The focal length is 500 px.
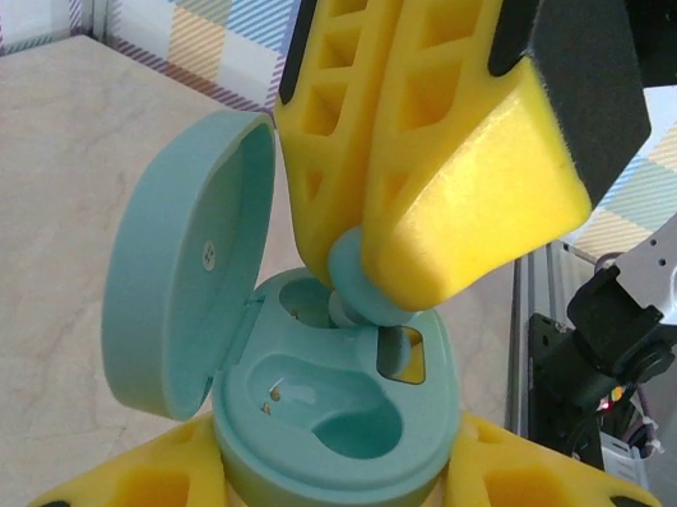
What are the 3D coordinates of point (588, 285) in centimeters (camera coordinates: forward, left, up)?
(45.1, -22.5, -2.9)

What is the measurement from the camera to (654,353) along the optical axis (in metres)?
0.41

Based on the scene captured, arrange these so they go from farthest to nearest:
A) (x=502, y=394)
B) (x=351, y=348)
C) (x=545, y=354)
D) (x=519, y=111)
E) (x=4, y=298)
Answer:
1. (x=545, y=354)
2. (x=502, y=394)
3. (x=4, y=298)
4. (x=351, y=348)
5. (x=519, y=111)

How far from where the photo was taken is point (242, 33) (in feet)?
2.44

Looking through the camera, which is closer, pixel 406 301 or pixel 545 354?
pixel 406 301

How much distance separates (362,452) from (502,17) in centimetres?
6.9

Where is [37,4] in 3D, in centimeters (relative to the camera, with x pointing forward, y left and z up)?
(67.7, 41.2, 34.2)

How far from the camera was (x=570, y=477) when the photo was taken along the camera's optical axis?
7.1cm

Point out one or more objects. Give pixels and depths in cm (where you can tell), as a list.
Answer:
- desk [22,203]: 45.6 cm
- teal charging case [341,452]

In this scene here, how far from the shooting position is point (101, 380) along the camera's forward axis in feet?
1.18

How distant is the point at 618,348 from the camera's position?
0.42m

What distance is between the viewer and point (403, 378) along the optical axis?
85 mm

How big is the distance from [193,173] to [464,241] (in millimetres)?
42

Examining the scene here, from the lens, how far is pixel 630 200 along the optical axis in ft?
2.32

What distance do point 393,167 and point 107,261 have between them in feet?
1.39

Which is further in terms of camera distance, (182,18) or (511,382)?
(182,18)

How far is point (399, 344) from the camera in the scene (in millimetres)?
91

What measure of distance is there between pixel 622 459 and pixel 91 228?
0.55 metres
